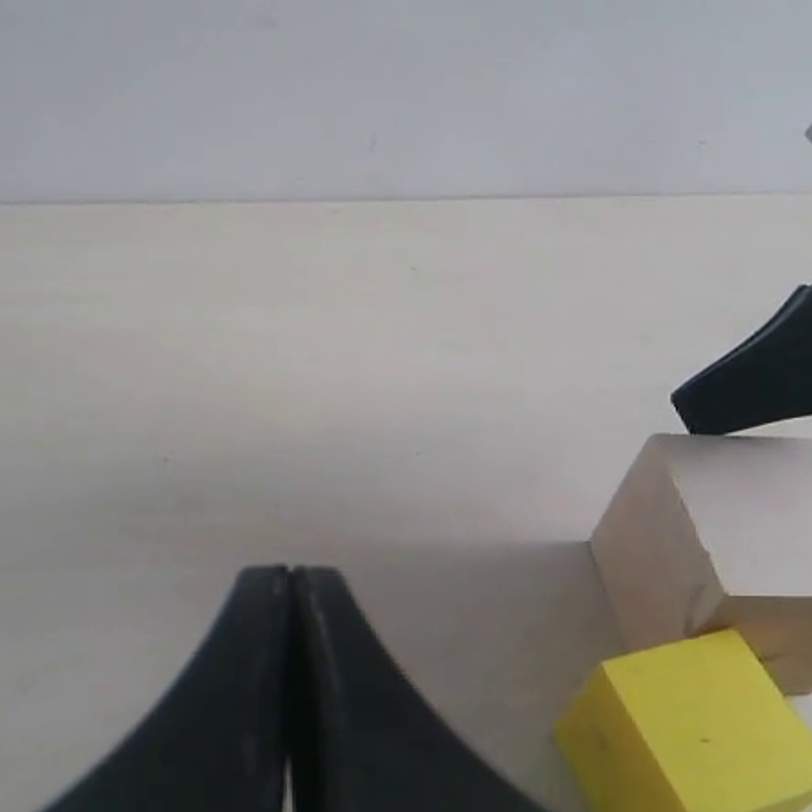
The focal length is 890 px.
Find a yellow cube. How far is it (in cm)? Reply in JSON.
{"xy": [689, 754], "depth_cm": 30.3}
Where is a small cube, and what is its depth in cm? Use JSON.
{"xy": [725, 531], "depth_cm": 34.5}
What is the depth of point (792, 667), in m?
0.36
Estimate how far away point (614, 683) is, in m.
0.32
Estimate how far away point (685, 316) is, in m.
0.58
